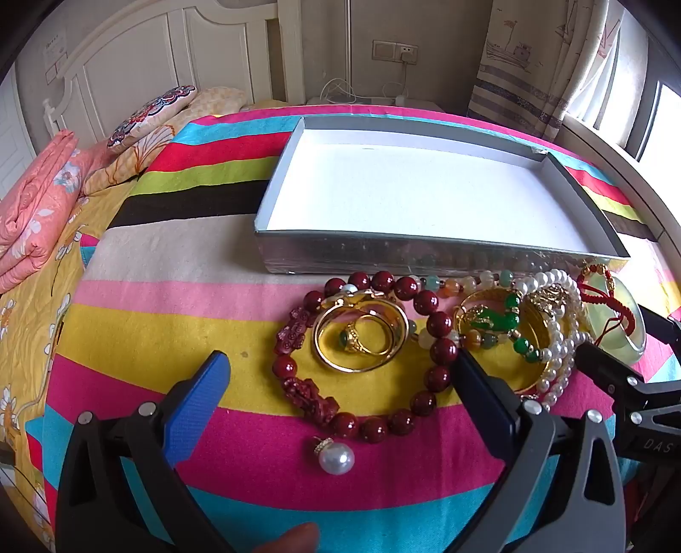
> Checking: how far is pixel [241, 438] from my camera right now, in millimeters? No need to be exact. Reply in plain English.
Approximately 93 millimeters.
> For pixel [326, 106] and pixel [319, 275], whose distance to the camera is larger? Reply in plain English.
That's pixel [326, 106].
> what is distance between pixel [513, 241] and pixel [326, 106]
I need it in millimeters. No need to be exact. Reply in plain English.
Looks like 322 millimeters.
